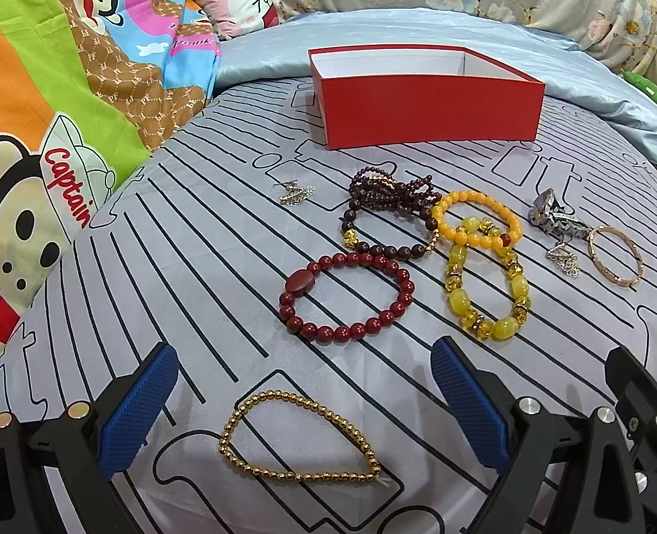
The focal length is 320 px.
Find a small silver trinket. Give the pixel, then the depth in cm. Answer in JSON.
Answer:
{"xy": [294, 193], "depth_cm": 22.4}

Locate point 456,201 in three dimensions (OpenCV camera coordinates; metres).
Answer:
(0.090, -0.045, 0.206)

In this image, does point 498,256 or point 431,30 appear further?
point 431,30

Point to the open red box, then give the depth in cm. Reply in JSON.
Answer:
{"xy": [425, 106], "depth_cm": 23.8}

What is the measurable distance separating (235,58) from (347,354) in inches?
22.47

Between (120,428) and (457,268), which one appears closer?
(120,428)

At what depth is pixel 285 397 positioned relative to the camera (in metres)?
0.127

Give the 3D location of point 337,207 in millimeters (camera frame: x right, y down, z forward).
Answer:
(6, -40, 212)

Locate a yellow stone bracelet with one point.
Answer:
(487, 289)

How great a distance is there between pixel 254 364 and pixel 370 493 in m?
0.078

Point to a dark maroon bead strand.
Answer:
[387, 196]

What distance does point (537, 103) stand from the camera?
23.4 cm

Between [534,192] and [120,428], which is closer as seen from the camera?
[120,428]

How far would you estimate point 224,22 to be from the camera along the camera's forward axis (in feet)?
2.316

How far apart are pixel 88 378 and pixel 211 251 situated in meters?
0.112

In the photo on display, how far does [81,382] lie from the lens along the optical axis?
12.8 centimetres

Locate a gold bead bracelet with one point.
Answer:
(302, 438)

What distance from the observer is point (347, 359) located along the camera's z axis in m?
0.140

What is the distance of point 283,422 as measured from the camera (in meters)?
0.121

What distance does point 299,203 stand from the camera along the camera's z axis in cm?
21.8

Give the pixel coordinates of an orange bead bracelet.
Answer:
(479, 219)

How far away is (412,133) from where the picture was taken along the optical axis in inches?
10.17

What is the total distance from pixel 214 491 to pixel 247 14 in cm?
111.0
